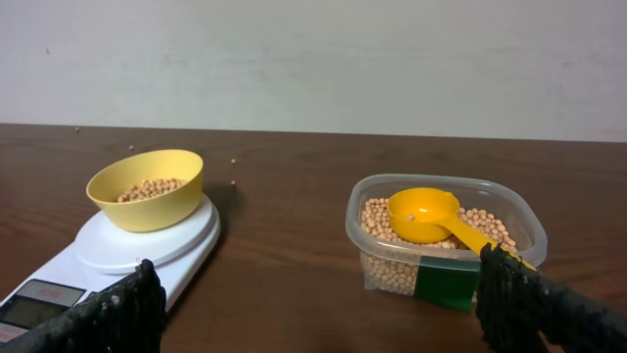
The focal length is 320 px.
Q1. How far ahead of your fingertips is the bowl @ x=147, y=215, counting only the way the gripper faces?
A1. roughly 0.187 meters

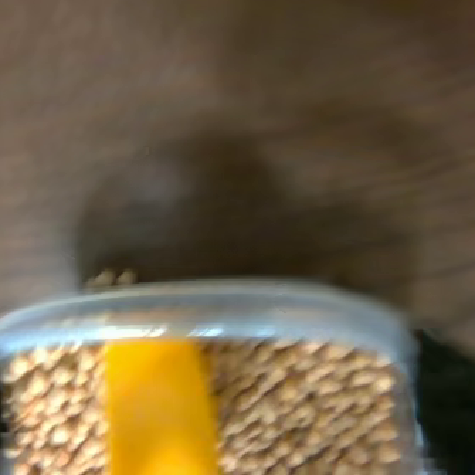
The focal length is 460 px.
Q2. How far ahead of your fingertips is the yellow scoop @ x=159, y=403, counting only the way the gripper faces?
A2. roughly 0.030 meters

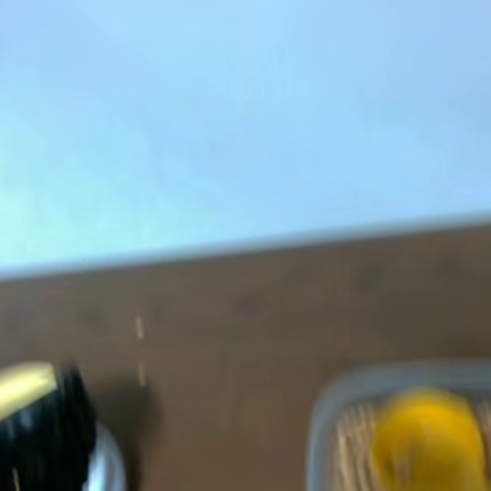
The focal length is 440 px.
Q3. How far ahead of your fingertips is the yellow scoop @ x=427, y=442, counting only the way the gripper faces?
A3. roughly 0.113 meters

